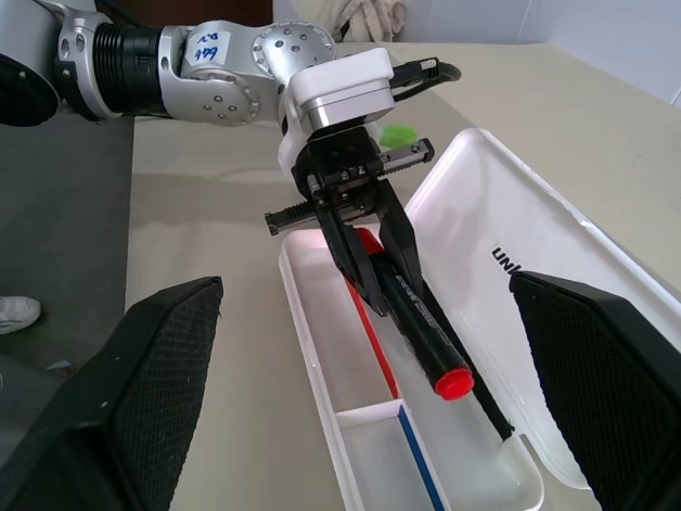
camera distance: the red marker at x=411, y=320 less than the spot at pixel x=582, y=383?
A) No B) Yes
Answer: A) No
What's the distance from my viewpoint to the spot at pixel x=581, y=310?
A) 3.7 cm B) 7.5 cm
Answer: B) 7.5 cm
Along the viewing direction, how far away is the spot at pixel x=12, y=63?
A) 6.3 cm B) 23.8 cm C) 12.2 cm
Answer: B) 23.8 cm
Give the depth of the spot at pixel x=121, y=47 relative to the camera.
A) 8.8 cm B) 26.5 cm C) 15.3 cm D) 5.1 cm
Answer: B) 26.5 cm
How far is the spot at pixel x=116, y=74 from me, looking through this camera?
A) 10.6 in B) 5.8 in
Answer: A) 10.6 in
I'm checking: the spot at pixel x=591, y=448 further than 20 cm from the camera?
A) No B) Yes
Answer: A) No
